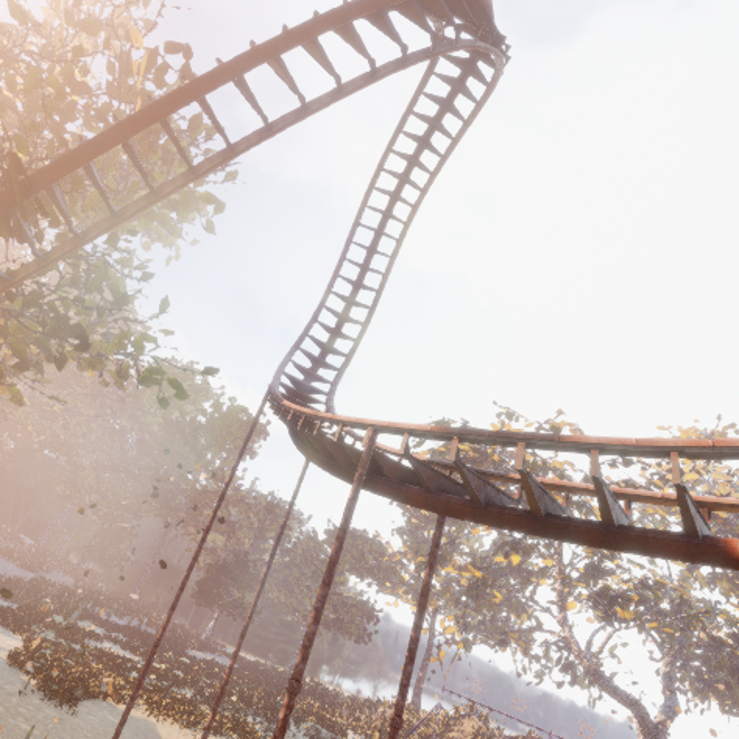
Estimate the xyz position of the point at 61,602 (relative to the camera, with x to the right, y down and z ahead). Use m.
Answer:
(-23.24, 17.40, 36.51)

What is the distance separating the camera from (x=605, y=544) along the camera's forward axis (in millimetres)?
7129

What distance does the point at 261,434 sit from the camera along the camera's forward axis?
220ft

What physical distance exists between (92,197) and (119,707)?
20.8m

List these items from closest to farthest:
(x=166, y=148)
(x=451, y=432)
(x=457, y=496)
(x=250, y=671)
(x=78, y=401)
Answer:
(x=451, y=432) < (x=457, y=496) < (x=166, y=148) < (x=250, y=671) < (x=78, y=401)

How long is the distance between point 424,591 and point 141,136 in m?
14.4

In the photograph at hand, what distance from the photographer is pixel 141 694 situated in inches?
909

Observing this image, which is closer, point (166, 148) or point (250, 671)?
point (166, 148)

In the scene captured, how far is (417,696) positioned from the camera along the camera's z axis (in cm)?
6398

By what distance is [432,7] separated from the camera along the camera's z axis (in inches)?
450

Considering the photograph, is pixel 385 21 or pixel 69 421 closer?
pixel 385 21

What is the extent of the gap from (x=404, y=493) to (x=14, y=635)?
2691 centimetres

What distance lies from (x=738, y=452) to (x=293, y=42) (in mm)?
10113

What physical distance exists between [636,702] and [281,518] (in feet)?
154

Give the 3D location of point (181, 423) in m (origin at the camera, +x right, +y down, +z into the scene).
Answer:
(-24.54, 6.83, 62.90)

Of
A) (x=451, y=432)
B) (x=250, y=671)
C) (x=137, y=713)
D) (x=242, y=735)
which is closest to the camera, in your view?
(x=451, y=432)

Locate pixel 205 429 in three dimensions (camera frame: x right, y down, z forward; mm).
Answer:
(-21686, 7675, 63717)

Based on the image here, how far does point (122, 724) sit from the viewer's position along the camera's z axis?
12.5m

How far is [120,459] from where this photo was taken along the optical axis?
6983 centimetres

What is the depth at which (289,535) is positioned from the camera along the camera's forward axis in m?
74.9

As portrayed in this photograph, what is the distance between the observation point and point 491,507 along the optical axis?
804 cm

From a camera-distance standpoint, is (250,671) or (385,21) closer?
(385,21)

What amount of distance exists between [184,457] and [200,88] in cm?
6298
